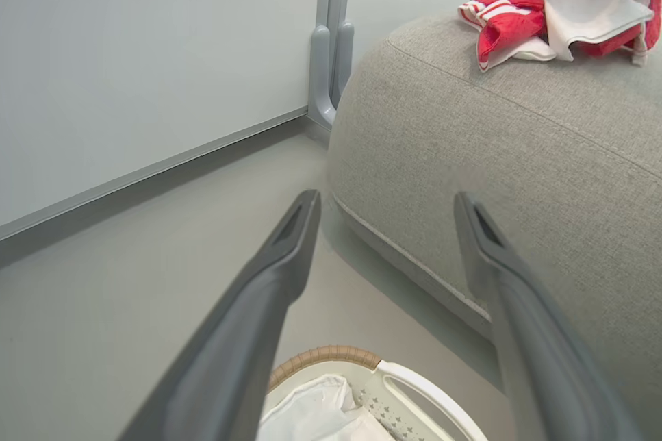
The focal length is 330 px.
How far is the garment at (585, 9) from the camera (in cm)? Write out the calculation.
Real span ≈ 18.7 cm
Edges: (459, 9), (659, 9)
Span in the image = 659 - 459 = 200 px
Distance from the camera = focal length × real span / span in the image = 330 × 18.7 / 200 = 30.9 cm
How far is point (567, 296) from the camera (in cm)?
29.3
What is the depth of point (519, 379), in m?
0.064
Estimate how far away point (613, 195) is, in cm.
25.8
